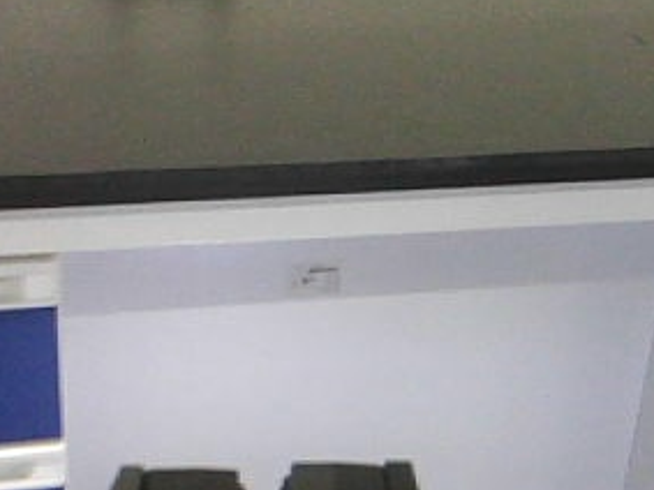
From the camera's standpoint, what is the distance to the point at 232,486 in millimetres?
116

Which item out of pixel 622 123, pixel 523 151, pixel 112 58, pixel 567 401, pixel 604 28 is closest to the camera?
pixel 523 151

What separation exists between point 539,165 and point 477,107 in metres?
0.106

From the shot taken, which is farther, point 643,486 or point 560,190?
point 643,486

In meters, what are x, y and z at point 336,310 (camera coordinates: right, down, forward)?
(0.010, 0.071, 1.224)

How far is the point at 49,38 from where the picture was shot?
1007mm

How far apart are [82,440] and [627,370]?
62.8cm

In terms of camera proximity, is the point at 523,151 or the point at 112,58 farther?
the point at 112,58

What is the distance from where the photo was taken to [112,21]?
107.5cm

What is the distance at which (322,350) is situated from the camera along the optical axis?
4.074 ft

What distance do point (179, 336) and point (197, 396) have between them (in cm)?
7.9

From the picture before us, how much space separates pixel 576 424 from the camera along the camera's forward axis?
1370 millimetres

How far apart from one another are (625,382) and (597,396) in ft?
0.117

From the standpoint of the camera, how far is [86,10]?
1.112 metres

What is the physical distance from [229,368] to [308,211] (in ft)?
1.597

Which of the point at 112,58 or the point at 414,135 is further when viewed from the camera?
the point at 112,58

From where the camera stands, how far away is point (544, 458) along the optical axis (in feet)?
4.542

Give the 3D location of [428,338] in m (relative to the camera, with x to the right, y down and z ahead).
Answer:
(0.112, 0.104, 1.270)

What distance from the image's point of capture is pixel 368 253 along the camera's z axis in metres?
1.206

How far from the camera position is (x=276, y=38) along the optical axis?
104.6 cm

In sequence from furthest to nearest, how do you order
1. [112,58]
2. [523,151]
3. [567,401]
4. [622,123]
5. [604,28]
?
[567,401]
[604,28]
[112,58]
[622,123]
[523,151]

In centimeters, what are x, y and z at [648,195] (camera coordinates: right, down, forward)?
(22.7, -3.5, 82.7)

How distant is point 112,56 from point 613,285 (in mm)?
636
